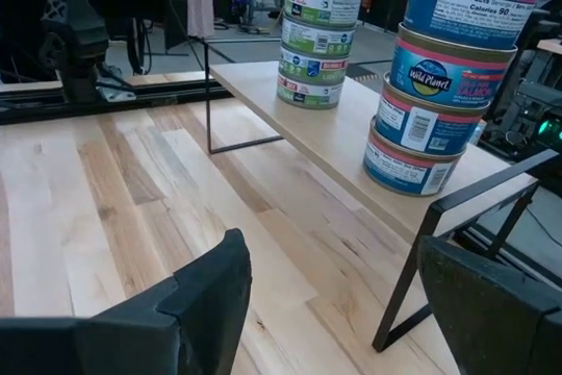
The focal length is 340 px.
> Going 17 cm along the direction the fingers point: short of the green-labelled tuna tin located at (306, 95) still? Write 1 for yes and 0 for no.
1
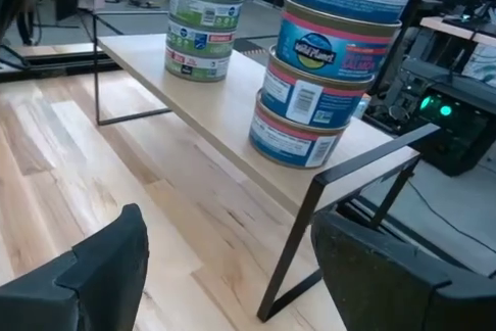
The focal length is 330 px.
> Going 60 cm along the direction the fingers point: short of the green-labelled tuna tin located at (200, 10) still? Write 1 for yes and 0 for no.
0
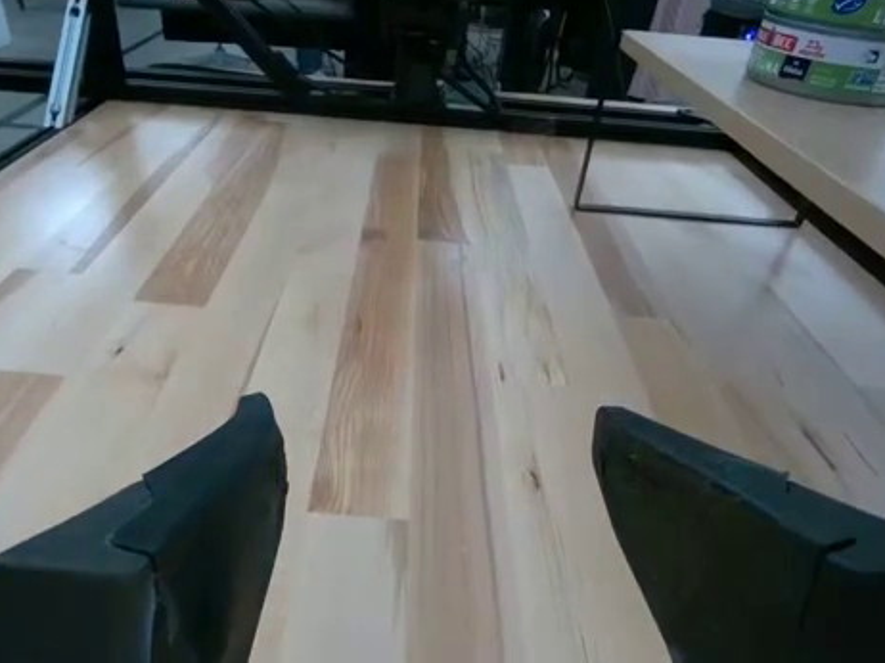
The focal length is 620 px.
> Going 40 cm along the direction the fingers point: short of the green-labelled tuna tin located at (813, 60) still? Write 1 for yes and 0 for no.
0
